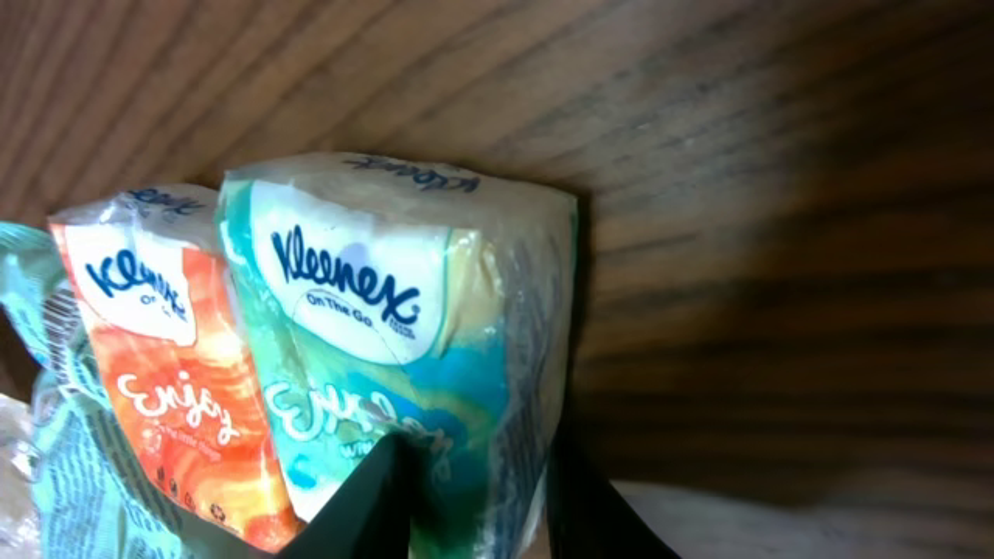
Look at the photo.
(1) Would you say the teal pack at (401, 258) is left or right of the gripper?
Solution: Confirmed: left.
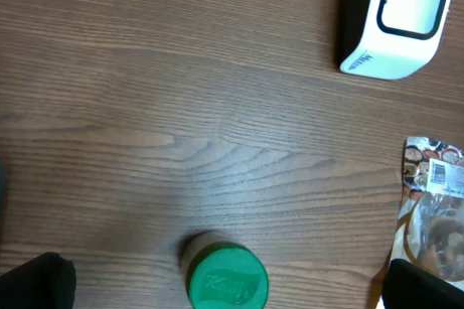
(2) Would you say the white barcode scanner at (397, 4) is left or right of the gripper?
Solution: Confirmed: right.
